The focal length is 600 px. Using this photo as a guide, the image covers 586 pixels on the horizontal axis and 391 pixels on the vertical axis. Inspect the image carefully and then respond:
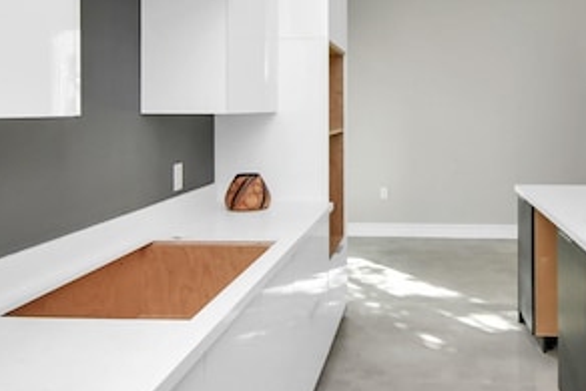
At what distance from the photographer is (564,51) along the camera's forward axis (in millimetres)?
5546

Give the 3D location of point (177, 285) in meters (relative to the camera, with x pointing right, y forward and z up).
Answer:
(-0.38, 2.27, -0.30)

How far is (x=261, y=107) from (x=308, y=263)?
28.8 inches

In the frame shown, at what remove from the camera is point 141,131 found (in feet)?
7.83

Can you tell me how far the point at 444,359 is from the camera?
317 centimetres

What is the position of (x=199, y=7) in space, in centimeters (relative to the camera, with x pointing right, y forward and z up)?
(-34, 224, 71)

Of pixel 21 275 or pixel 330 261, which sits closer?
pixel 21 275

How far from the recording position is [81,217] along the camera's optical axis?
203cm

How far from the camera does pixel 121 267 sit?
212 centimetres

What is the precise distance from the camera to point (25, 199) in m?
1.76

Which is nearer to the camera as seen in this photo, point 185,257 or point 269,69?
point 185,257

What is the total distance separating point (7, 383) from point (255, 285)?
2.09 ft

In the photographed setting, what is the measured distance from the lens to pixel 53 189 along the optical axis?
188 cm

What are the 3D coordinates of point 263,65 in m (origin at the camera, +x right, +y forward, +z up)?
(-0.12, 2.73, 0.60)

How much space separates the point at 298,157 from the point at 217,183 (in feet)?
1.36

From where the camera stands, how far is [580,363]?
218 centimetres

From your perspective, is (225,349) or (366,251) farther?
(366,251)

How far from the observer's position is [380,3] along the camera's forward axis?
231 inches

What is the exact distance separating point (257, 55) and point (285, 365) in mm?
1279

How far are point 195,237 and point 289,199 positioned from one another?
745 millimetres

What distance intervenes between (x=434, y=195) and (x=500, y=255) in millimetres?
1040

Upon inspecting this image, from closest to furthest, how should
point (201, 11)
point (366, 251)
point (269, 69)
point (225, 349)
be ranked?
point (225, 349) → point (201, 11) → point (269, 69) → point (366, 251)

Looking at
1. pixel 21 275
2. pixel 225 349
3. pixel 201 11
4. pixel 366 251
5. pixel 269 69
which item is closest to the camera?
pixel 225 349
